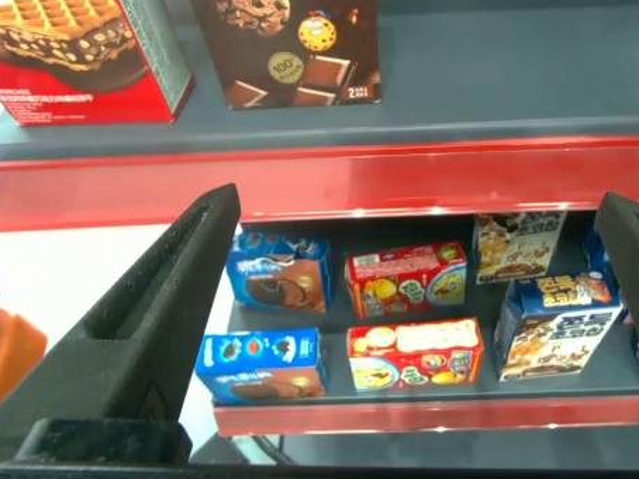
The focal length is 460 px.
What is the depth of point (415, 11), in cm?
32.0
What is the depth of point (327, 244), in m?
0.55
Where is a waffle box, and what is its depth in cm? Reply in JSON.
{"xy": [65, 42], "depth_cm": 21.8}
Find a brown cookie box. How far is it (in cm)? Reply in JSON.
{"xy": [289, 35], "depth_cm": 22.7}
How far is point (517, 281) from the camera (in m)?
0.45
